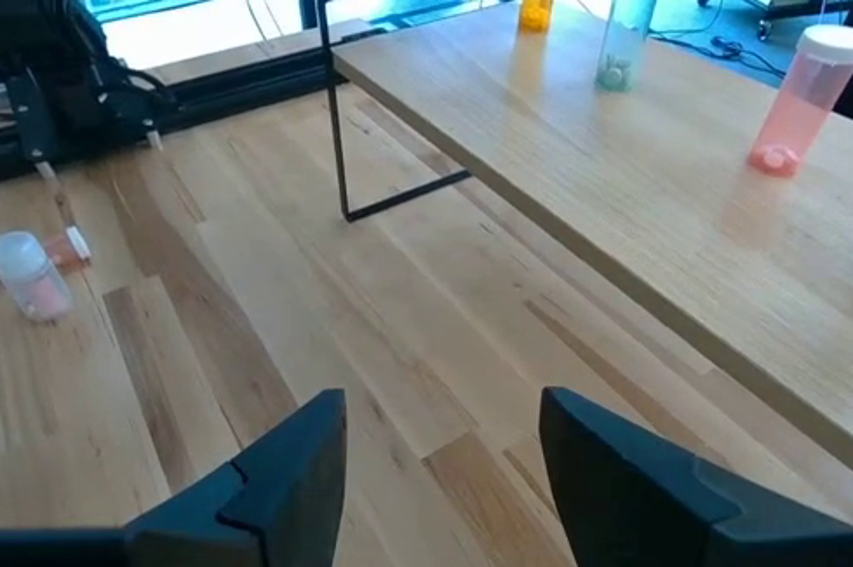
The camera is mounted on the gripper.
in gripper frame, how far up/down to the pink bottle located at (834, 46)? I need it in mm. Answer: up by 78
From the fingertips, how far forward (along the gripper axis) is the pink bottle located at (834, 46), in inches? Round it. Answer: 6
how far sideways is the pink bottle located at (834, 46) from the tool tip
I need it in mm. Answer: right by 168
